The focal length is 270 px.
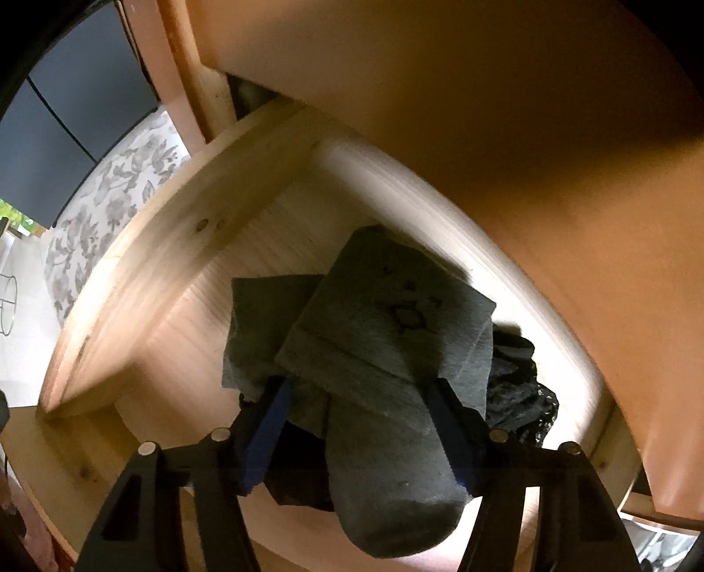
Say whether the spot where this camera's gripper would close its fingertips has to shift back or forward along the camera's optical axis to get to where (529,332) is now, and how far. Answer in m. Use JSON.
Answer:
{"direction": "forward", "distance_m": 0.027}

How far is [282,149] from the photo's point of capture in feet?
0.376

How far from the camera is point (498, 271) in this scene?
0.159 m

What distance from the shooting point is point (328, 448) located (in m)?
0.108

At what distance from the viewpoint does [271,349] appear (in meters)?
0.114

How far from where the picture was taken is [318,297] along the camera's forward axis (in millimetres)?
119

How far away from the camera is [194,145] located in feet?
0.330

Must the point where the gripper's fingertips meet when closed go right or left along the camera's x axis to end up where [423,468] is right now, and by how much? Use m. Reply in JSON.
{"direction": "right", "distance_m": 0.029}

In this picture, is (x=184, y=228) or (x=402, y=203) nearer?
(x=184, y=228)

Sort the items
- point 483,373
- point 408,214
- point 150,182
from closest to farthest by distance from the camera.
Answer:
1. point 483,373
2. point 408,214
3. point 150,182

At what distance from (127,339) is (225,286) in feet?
0.210

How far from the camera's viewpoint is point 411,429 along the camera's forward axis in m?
0.111

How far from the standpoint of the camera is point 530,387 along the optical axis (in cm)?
12.8

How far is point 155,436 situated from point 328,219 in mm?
168

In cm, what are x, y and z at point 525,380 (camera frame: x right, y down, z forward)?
(9.6, 4.1, 13.0)

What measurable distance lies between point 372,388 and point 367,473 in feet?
0.132

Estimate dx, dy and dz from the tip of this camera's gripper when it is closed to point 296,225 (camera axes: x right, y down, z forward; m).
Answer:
(-0.035, -0.084, 0.016)

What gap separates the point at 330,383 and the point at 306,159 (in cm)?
12.6

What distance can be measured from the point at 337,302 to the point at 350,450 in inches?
2.61

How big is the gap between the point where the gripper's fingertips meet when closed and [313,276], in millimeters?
57

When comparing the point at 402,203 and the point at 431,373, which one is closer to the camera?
the point at 431,373

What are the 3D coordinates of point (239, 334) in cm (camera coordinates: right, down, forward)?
(-5.3, 1.1, 11.4)

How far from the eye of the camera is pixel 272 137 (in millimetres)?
101

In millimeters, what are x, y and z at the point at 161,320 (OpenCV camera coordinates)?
(-111, 6, 124)

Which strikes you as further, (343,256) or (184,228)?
(343,256)

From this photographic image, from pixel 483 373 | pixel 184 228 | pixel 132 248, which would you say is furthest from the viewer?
pixel 483 373

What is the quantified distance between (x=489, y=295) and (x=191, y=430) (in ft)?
0.641
